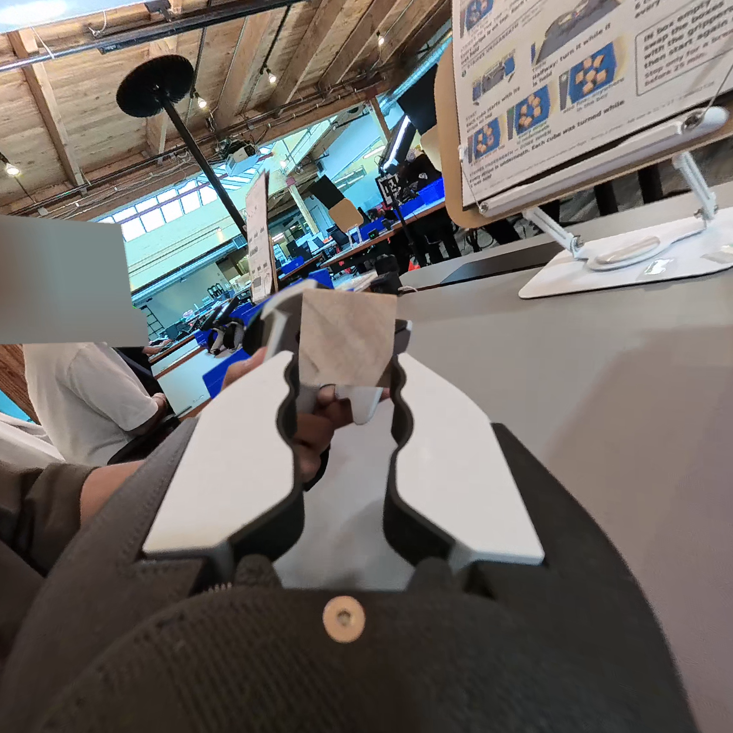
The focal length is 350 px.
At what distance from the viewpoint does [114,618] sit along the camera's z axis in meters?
0.050

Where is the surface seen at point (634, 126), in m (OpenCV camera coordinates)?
(0.236, -0.212, 0.335)

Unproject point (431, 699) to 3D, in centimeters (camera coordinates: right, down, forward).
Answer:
(0.8, 4.1, 4.3)

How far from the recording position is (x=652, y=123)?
0.326m

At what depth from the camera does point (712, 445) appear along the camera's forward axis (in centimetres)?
21.8

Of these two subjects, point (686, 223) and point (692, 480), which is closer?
point (692, 480)

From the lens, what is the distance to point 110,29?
3025mm

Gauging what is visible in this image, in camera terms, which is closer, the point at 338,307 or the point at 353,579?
the point at 338,307

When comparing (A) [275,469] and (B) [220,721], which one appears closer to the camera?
(B) [220,721]

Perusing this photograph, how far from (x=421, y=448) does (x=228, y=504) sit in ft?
0.149

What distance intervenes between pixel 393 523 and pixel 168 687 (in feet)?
0.150

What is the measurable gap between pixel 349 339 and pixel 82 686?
119 millimetres

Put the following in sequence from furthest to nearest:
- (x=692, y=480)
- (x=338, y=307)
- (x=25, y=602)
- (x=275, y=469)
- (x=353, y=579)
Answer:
(x=25, y=602) → (x=353, y=579) → (x=692, y=480) → (x=338, y=307) → (x=275, y=469)

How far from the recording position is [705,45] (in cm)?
29.5

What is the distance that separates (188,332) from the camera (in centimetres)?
455.2

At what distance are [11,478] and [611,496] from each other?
557 mm

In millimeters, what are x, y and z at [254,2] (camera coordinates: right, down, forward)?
(-1106, -3510, 3447)

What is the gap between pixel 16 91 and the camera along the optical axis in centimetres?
323.0

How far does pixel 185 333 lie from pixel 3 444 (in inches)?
157.09

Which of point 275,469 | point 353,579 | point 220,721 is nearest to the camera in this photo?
point 220,721

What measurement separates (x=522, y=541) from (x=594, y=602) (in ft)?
0.042

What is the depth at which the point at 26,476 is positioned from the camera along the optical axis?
1.222ft

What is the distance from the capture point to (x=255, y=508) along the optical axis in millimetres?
68
